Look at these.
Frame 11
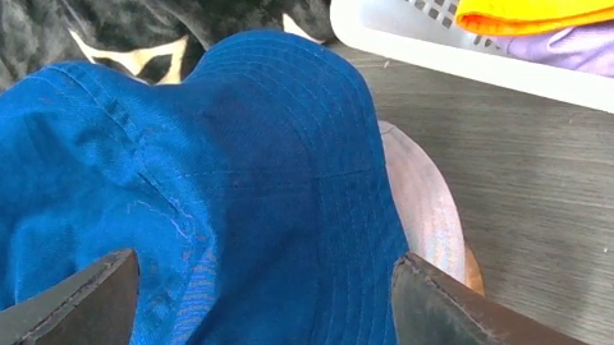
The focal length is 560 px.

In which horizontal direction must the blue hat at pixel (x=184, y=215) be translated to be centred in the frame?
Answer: Right
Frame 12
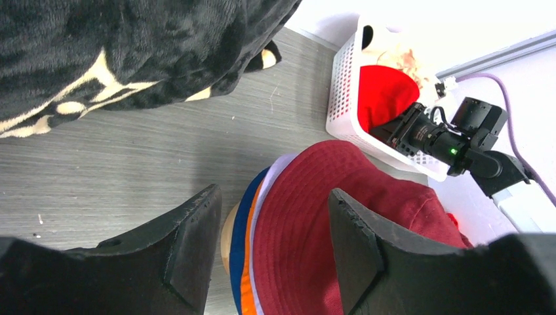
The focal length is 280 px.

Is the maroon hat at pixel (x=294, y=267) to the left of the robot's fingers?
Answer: No
